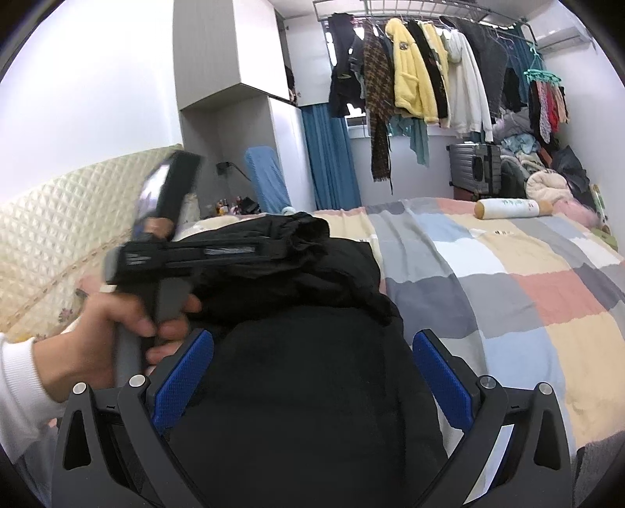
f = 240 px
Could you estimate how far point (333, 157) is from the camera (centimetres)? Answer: About 205.1 cm
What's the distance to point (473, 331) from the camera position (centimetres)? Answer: About 28.1 cm
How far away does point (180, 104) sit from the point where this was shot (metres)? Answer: About 1.038 m
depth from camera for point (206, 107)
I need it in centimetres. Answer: About 119.8 cm
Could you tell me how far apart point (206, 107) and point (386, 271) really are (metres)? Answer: About 1.466 m
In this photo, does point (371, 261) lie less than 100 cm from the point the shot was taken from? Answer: Yes
